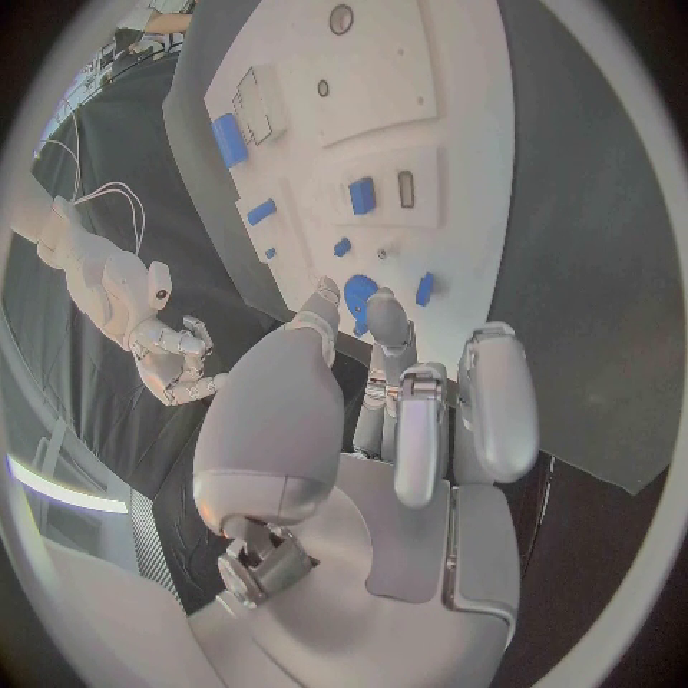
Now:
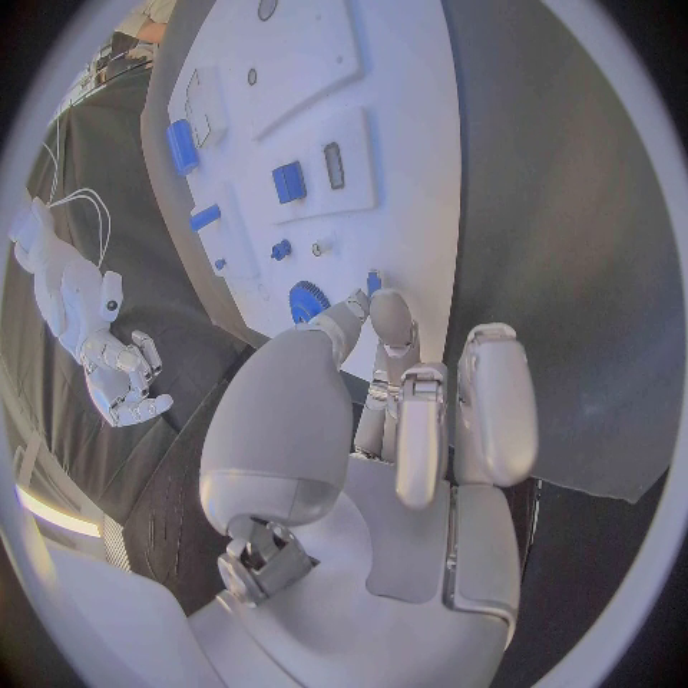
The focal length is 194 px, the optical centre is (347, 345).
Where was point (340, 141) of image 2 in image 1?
[414, 170]
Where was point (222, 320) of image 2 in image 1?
[259, 302]
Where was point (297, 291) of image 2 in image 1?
[353, 283]
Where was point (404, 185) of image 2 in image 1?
[463, 215]
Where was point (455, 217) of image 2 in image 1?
[500, 245]
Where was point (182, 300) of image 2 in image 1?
[211, 283]
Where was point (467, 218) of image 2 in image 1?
[509, 246]
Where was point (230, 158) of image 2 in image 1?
[288, 158]
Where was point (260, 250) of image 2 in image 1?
[316, 244]
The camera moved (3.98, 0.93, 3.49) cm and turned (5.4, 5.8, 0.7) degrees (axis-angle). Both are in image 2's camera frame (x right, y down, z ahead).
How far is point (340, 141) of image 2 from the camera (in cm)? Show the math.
In image 1: (414, 170)
Lens distortion: too large to triangulate
Estimated depth ≈ 9.6 cm
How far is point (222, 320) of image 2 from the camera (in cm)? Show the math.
In image 1: (259, 302)
Lens distortion: too large to triangulate
Estimated depth ≈ 51.3 cm
